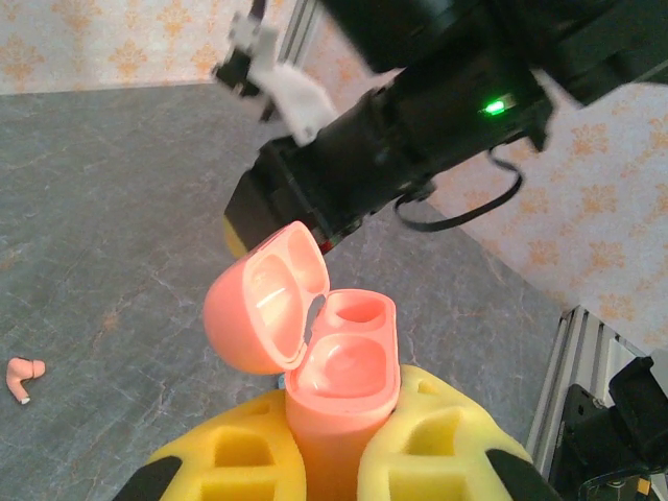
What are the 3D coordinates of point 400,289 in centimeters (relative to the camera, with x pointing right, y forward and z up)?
(9.3, 53.7, -5.0)

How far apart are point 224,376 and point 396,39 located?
0.30m

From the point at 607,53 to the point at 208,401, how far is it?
336 millimetres

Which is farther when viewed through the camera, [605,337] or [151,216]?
[605,337]

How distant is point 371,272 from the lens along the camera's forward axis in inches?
21.14

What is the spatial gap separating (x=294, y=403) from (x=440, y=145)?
0.526 feet

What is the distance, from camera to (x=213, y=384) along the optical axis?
34.6 centimetres

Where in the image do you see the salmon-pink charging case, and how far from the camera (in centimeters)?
[350, 350], 8.7 centimeters

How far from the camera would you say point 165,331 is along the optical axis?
14.24 inches

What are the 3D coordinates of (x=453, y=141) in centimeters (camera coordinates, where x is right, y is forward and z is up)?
(5.9, 19.4, 5.2)

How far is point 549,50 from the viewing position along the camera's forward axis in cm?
15.5

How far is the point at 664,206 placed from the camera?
59.5 centimetres

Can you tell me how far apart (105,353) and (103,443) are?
71 millimetres

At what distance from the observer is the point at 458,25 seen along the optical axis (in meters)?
0.17

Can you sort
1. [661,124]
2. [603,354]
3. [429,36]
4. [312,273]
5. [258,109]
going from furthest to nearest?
[603,354] → [661,124] → [258,109] → [429,36] → [312,273]

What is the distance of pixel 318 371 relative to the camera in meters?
0.08

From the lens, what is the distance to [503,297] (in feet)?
2.05
